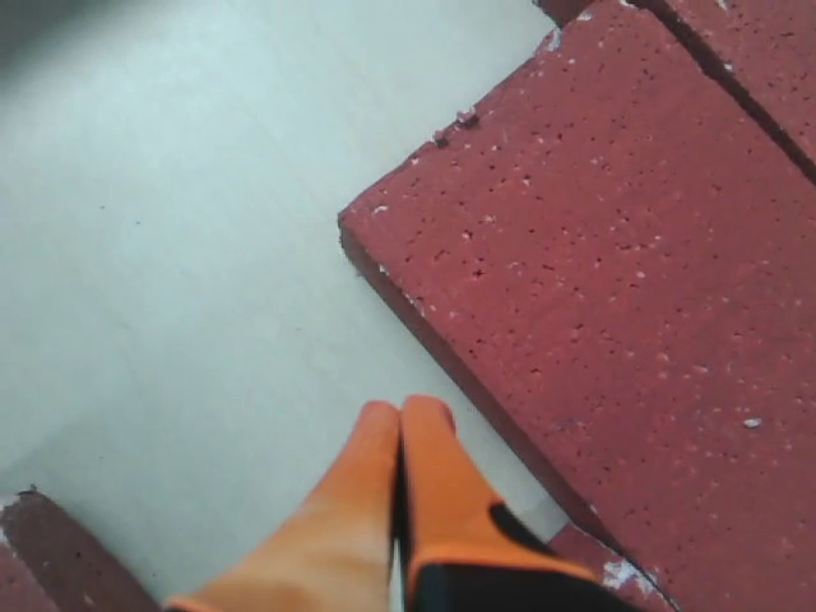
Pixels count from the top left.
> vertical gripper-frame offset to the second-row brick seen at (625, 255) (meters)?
0.014 up
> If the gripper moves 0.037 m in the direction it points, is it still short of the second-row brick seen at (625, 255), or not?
Yes.
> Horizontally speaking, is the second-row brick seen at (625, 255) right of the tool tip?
Yes.
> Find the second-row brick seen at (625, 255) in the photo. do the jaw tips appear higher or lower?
Lower.
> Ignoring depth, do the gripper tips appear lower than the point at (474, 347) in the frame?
Yes.
